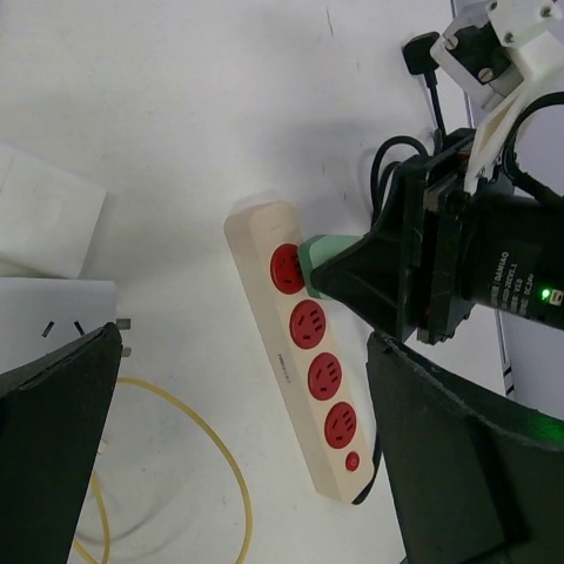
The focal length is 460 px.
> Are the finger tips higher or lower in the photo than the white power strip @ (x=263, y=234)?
In the photo, the finger tips appear lower than the white power strip @ (x=263, y=234).
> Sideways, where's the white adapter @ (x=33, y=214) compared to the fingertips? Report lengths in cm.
Around 10.6 cm left.
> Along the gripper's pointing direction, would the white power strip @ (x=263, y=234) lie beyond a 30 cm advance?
no
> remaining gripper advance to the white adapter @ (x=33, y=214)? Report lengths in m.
0.086 m.
